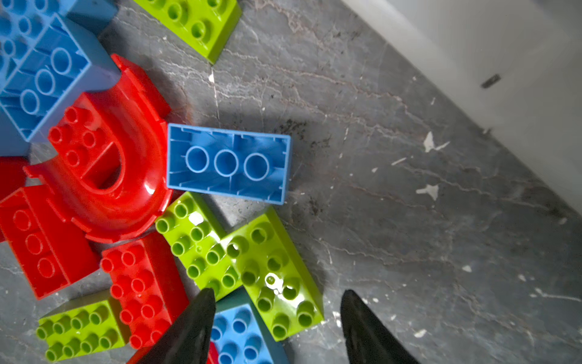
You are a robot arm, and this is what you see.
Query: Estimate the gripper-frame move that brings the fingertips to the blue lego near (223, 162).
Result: left: 2.8 cm, up: 4.8 cm, forward: 3.9 cm
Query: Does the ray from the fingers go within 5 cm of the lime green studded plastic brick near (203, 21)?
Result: no
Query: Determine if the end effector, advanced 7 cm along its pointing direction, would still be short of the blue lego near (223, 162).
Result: no
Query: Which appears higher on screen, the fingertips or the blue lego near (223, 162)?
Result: the blue lego near (223, 162)
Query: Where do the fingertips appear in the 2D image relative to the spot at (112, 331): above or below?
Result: above
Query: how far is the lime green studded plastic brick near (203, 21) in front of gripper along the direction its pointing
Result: 7.3 cm
